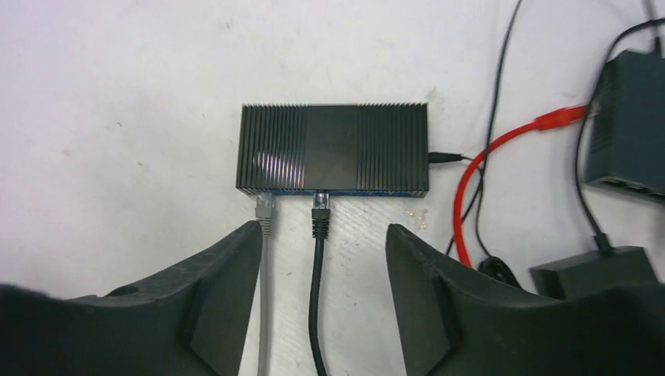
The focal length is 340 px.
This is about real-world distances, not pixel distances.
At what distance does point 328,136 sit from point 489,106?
13.2 centimetres

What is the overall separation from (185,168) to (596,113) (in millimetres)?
322

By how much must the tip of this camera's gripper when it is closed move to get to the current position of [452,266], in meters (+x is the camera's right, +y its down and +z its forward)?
(0.037, 0.004, -0.056)

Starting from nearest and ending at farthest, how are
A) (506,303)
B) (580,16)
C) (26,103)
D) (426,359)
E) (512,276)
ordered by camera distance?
(506,303)
(426,359)
(512,276)
(580,16)
(26,103)

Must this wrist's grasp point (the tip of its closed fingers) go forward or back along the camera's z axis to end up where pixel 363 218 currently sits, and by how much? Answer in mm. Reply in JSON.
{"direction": "forward", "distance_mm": 113}

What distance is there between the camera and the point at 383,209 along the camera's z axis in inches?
10.30

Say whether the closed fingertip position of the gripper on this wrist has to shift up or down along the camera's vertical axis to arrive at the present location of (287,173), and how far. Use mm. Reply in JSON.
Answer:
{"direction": "up", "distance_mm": 28}

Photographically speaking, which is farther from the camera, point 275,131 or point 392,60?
point 392,60

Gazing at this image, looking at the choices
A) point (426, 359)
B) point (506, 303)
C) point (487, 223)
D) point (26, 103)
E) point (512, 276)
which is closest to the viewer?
point (506, 303)

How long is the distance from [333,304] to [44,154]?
28.8 cm

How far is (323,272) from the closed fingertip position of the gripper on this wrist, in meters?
0.118

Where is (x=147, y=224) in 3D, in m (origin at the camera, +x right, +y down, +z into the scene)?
(-0.151, 0.030, 0.279)

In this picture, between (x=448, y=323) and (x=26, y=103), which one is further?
(x=26, y=103)

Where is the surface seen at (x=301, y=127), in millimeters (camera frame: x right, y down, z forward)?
(-21, -45, 253)

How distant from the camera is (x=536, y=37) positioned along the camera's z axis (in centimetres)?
27.4

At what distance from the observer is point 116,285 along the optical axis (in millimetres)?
272

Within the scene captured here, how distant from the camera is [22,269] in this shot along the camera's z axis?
0.929ft

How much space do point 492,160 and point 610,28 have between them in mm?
147

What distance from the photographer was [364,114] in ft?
0.819

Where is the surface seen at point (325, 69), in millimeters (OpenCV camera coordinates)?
(-3, -100, 287)

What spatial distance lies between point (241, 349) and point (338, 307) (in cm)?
14.4

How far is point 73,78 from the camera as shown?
12.29 inches

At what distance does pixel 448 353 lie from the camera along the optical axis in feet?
0.242

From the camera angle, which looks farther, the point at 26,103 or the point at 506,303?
the point at 26,103

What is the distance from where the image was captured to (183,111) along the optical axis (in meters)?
0.294

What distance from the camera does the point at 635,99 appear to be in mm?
228
